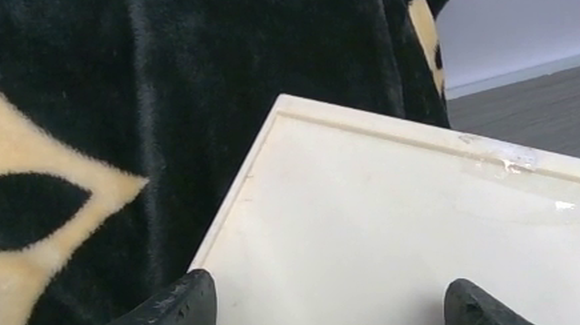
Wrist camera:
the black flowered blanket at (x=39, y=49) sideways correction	120 millimeters to the left
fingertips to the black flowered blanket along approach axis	124 millimeters
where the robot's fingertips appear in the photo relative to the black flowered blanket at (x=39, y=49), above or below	below
